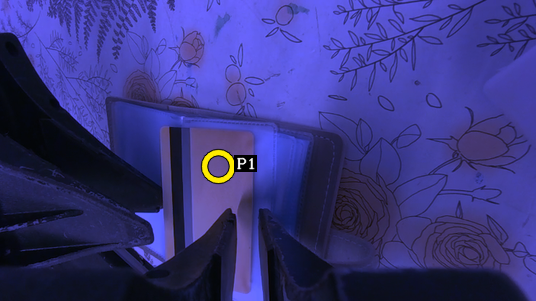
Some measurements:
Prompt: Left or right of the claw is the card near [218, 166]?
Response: left

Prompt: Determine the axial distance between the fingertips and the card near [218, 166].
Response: approximately 2 centimeters

